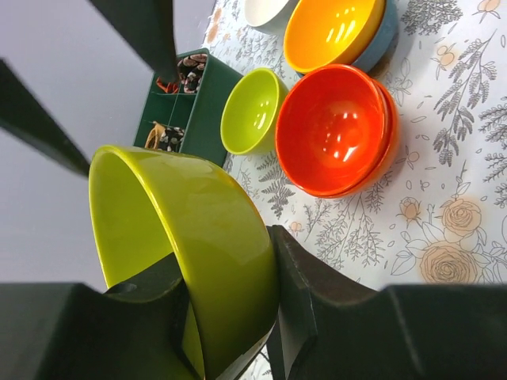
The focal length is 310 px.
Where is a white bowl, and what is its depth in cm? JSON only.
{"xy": [268, 16], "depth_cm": 39.0}
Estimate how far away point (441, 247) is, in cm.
24.4
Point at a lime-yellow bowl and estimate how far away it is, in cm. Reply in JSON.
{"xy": [256, 99], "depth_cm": 42.0}
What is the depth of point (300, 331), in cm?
6.4
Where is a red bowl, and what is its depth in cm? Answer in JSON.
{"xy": [333, 123], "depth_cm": 30.7}
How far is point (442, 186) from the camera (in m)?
0.252
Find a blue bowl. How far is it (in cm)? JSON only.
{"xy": [377, 47], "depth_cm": 28.8}
